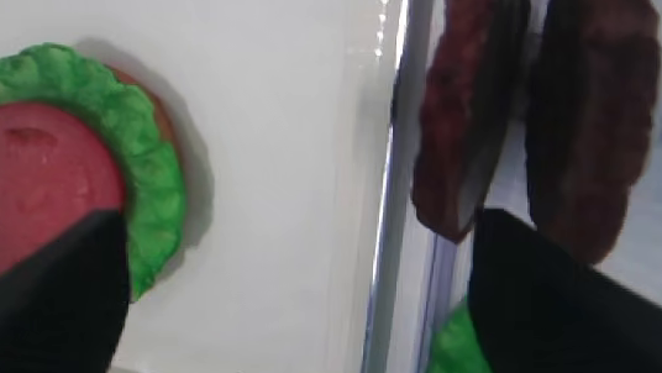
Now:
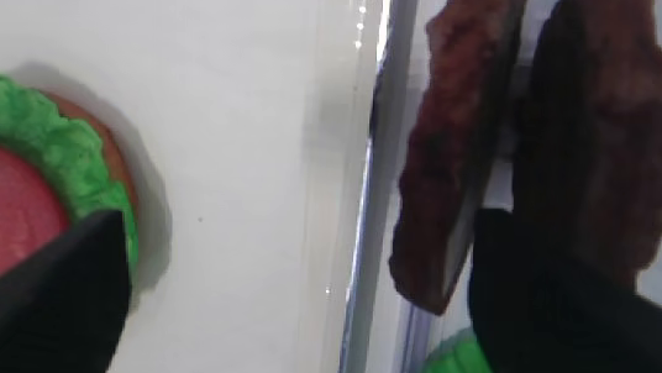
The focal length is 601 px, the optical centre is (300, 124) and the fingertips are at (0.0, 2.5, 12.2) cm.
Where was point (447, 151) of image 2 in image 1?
[459, 82]
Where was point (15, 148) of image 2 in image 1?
[76, 112]
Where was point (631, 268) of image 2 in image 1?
[620, 183]
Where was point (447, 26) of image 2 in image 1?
out of view
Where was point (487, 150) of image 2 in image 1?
[498, 101]
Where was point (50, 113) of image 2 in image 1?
[107, 79]
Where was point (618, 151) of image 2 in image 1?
[606, 76]
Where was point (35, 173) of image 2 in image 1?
[94, 134]
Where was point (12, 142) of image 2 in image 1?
[74, 106]
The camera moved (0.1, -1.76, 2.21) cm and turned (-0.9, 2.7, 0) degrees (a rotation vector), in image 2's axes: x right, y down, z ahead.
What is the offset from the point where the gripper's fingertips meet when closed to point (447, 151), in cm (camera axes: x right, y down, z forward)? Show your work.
In image 1: (459, 82)
Lens distortion: small
Without the rotation = (459, 82) rotated by (0.9, -2.7, 0) degrees = (429, 73)
Disparity in y = 73 - 151 = -78 px
Pixels from centre = 73 - 124 = -51 px
Depth = (focal length · move down - pixels from centre · move ahead) / disparity = (601 · (-1.76) - (-51) · 2.21) / (-78) = (-1057.76 - (-112.71)) / (-78) = -945.05 / (-78) = 12.1 cm
Right of the camera = (x - centre x) · depth / focal length = (447 - 300) · 12.1 / 601 = 3.0 cm
Down from the camera = (y - centre y) · depth / focal length = (151 - 124) · 12.1 / 601 = 0.5 cm
Offset = (right, down, depth) - fingertips = (3.0, 0.5, 12.1) - (0.0, 2.5, 12.2) = (3.0, -2.0, -0.1) cm
If I closed now, would that point be between the fingertips? no
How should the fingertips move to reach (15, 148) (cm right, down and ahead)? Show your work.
In image 1: (76, 112)
Lens distortion: small
Without the rotation = (76, 112) rotated by (0.9, -2.7, 0) degrees = (43, 102)
Disparity in y = 102 - 148 = -46 px
Pixels from centre = 102 - 124 = -22 px
Depth = (focal length · move down - pixels from centre · move ahead) / disparity = (601 · (-1.76) - (-22) · 2.21) / (-46) = (-1057.76 - (-48.62)) / (-46) = -1009.14 / (-46) = 21.9 cm
Right of the camera = (x - centre x) · depth / focal length = (15 - 300) · 21.9 / 601 = -10.4 cm
Down from the camera = (y - centre y) · depth / focal length = (148 - 124) · 21.9 / 601 = 0.9 cm
Offset = (right, down, depth) - fingertips = (-10.4, 0.9, 21.9) - (0.0, 2.5, 12.2) = (-10.4, -1.6, 9.7) cm
If I closed now, would that point be between the fingertips? no
